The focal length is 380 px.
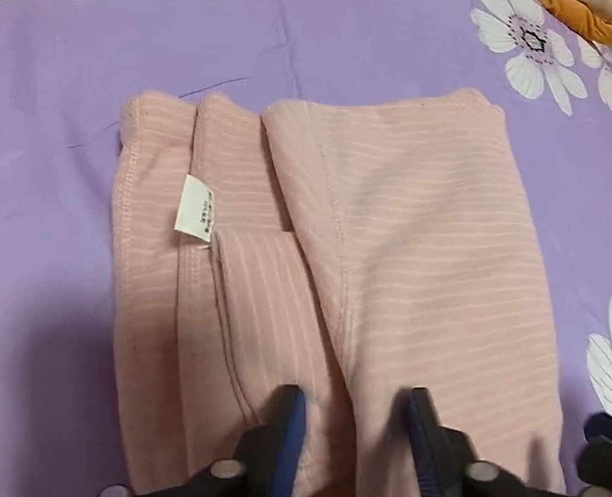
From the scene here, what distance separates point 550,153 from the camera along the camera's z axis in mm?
339

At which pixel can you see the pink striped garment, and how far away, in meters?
(362,270), 0.132 meters

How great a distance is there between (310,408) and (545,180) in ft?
1.055

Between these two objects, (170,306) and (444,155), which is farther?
(444,155)

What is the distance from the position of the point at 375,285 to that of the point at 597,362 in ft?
0.798

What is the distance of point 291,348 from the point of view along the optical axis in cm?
11.6

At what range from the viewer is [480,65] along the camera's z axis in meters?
0.351

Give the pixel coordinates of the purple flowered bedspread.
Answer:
(20, 114)

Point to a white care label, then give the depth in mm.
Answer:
(195, 208), 123 mm

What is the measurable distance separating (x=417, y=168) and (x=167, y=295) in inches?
4.76

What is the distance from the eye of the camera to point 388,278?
133 mm

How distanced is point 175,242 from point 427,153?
0.403ft

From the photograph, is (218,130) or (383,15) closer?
(218,130)

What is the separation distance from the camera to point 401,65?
0.284m

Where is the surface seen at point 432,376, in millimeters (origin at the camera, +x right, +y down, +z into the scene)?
(43, 44, 122)

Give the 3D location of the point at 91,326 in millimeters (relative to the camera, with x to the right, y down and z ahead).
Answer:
(-80, 25, 124)

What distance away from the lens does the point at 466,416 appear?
4.74 inches

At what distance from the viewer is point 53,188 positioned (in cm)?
13.9

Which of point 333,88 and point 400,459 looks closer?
point 400,459

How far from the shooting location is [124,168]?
13.8cm
